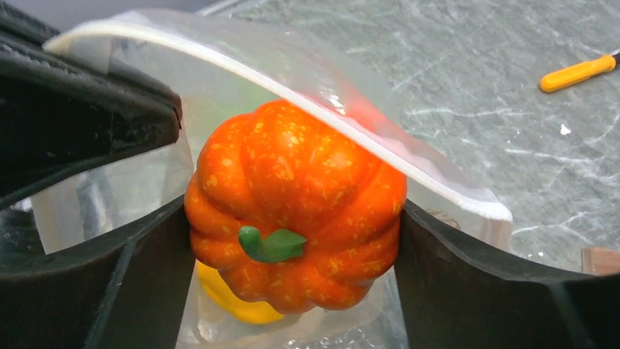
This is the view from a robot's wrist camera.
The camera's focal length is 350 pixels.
- how much distance between gripper fingers and the orange pumpkin
In millimeters, please. Roughly is fine. Digits only.
= 50
